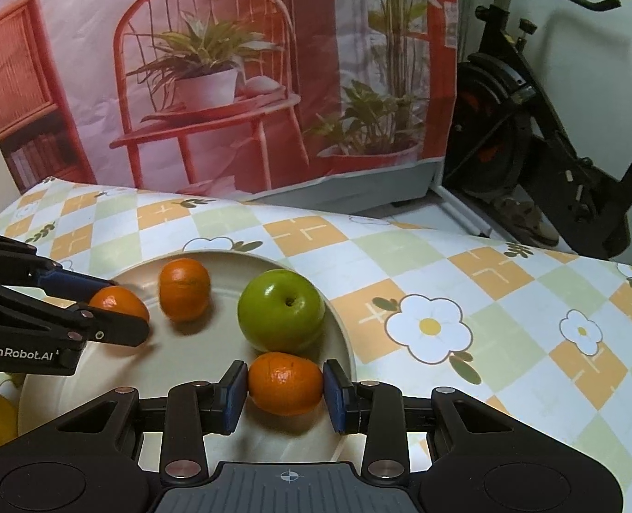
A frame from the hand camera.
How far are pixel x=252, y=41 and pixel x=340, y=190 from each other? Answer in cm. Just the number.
51.1

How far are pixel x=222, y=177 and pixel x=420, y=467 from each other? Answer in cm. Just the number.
82.7

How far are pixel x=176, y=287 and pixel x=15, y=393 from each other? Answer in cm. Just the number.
16.0

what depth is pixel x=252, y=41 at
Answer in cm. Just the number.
67.1

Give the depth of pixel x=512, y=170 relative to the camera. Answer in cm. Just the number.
93.8

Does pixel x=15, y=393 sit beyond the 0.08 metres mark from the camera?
Yes

